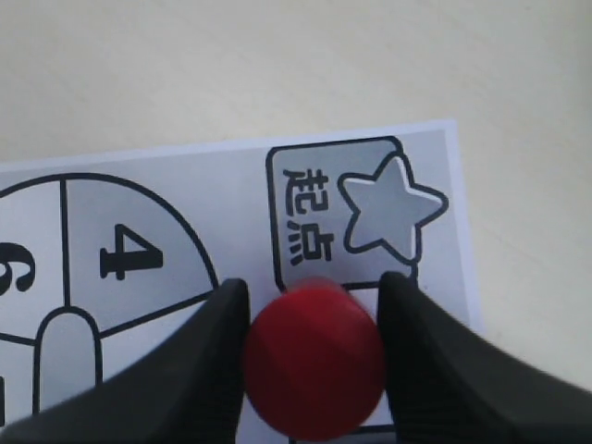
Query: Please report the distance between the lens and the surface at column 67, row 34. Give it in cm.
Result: The camera is 17.7 centimetres from the surface at column 67, row 34.
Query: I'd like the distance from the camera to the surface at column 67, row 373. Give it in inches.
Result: About 6.4 inches.
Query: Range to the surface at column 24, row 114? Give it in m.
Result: About 0.174 metres.
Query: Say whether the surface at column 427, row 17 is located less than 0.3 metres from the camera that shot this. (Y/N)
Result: Y
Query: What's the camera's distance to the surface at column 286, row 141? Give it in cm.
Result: 16.8 centimetres or so.
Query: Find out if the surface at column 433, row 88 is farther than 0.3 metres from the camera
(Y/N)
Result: N
